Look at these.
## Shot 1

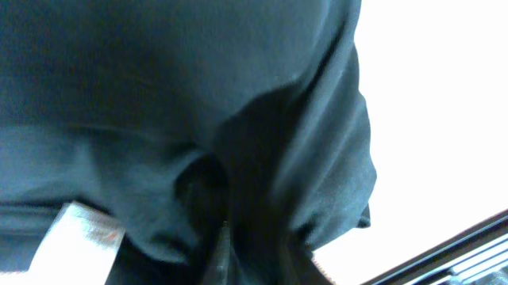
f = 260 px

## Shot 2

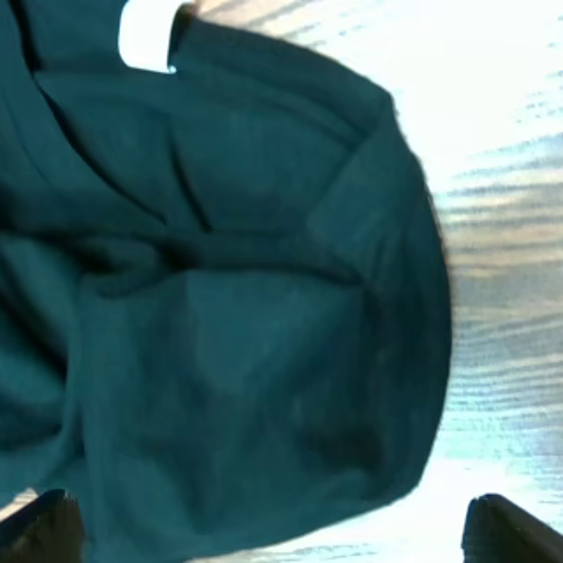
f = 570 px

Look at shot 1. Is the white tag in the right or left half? left
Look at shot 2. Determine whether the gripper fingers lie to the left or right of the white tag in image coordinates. right
